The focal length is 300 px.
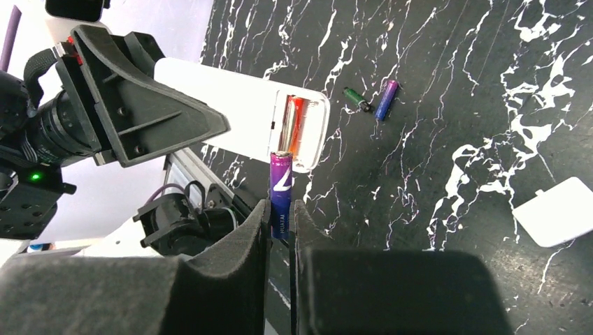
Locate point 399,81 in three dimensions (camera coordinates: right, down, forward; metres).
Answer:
(0.109, -0.095, 0.322)

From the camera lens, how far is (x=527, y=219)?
0.774 feet

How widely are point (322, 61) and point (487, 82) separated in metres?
0.20

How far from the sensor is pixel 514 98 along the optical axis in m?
0.25

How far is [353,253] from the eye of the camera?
35mm

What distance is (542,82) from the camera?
0.776ft

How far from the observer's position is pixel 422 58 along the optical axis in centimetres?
30.6

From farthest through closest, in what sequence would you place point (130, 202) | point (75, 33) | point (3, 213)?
point (130, 202) > point (3, 213) > point (75, 33)

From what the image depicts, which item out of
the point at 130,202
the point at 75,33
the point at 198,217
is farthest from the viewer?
the point at 130,202

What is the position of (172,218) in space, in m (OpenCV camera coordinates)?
(-0.173, 0.067, 0.420)

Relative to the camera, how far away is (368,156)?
34.5 centimetres

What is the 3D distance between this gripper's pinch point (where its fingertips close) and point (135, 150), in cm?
13.4

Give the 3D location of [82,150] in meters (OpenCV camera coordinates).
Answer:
(-0.181, -0.017, 0.254)

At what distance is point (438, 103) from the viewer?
0.961 feet

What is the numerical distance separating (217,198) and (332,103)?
29.4 cm

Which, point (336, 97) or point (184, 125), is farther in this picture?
point (336, 97)

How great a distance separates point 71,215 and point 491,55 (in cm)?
78.9

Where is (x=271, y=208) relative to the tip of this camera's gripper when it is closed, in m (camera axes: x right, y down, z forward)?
(-0.004, 0.000, -0.005)

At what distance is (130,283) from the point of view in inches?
1.26

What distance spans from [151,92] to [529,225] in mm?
301

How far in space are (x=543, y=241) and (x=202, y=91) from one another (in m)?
0.28

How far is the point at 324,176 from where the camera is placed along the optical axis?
391 mm

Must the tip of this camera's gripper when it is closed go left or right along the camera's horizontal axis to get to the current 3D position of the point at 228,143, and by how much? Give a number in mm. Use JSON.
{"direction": "left", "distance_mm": 40}

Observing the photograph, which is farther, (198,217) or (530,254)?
(198,217)

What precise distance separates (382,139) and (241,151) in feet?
0.59

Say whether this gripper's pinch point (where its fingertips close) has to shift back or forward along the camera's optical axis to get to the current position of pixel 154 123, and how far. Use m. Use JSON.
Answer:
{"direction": "forward", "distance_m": 0.065}

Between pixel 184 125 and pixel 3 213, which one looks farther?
pixel 3 213
